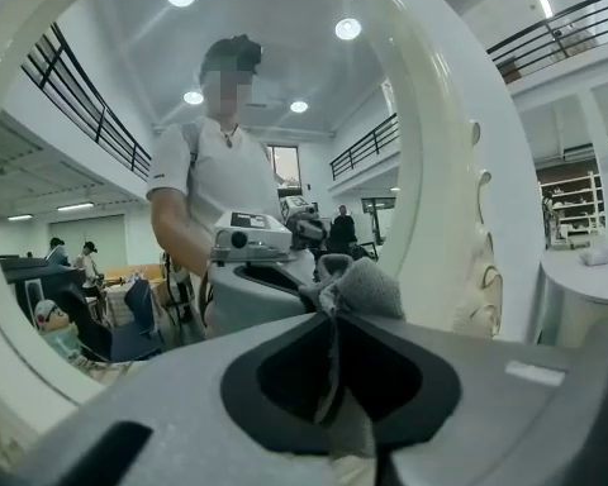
Question: in the picture how much farther away pixel (413, 168) is than pixel (433, 270)
(Unit: inches)
Answer: About 1.2 inches

Question: I'd like the distance from the camera to the cloth at pixel (366, 286). (Unit: inches)
Answer: About 4.2 inches

Question: Is it the case that pixel (483, 179) is closer to the camera than pixel (322, 318)? (Y/N)
Answer: N

Question: What's the depth to pixel (341, 132)? (Unit: inches)
Answer: About 220.9 inches

